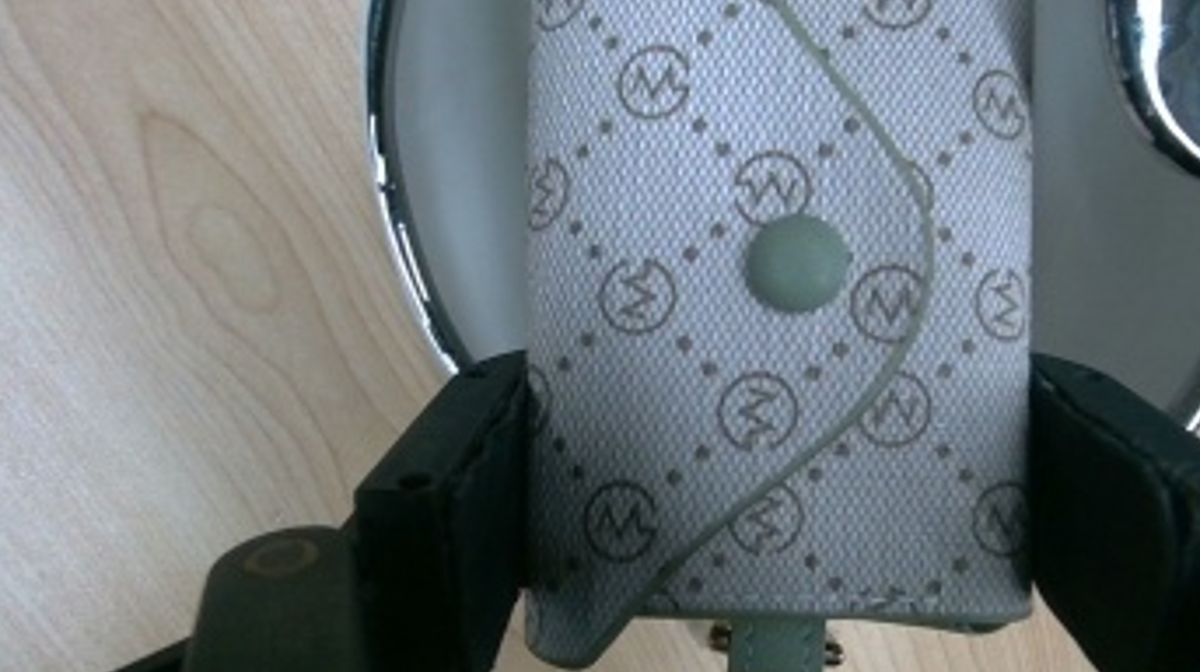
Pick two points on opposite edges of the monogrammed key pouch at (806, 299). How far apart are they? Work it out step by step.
Actual span ≈ 5.4 cm
Edges: (530, 299), (1026, 299)
Span in the image = 1026 - 530 = 496 px
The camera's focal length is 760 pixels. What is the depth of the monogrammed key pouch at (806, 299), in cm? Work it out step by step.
Depth = focal length * actual span / span in the image = 760 * 5.4 / 496 = 8.3 cm
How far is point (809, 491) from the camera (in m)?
0.080
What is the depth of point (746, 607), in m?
0.081
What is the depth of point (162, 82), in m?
0.153
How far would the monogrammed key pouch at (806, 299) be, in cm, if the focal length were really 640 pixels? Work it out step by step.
Depth = focal length * actual span / span in the image = 640 * 5.4 / 496 = 7.0 cm
